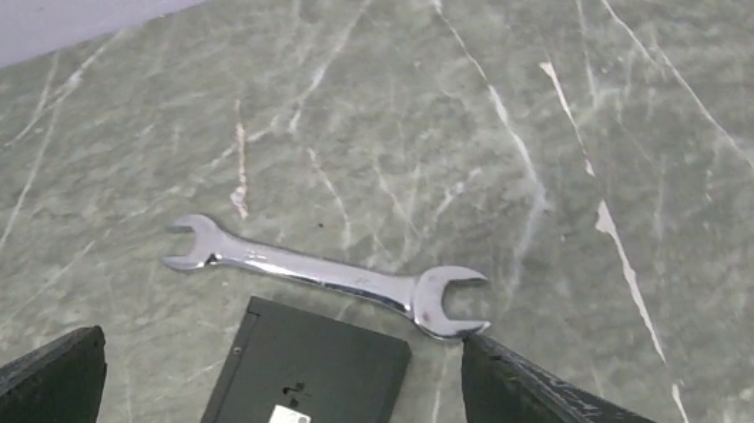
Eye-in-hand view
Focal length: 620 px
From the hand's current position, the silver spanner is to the right.
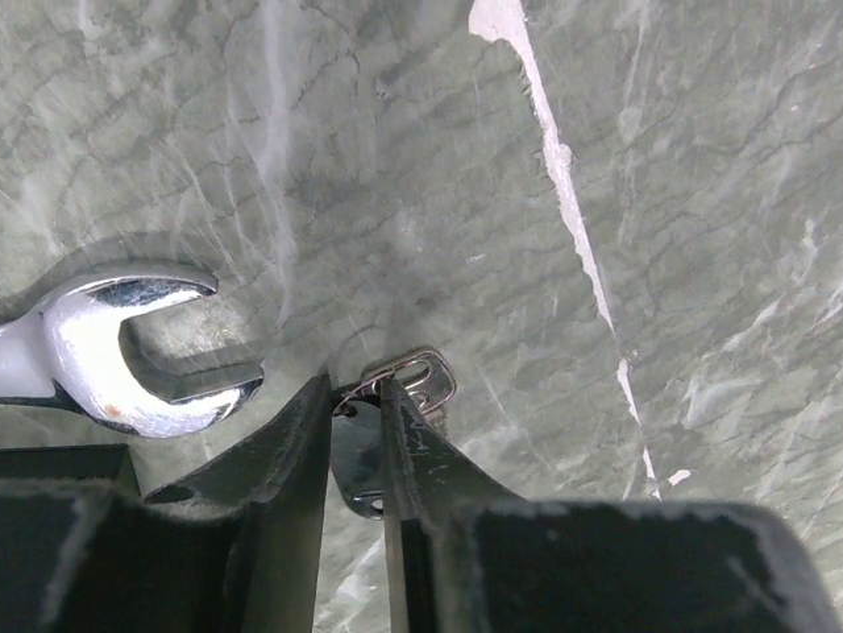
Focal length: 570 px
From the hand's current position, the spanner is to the left.
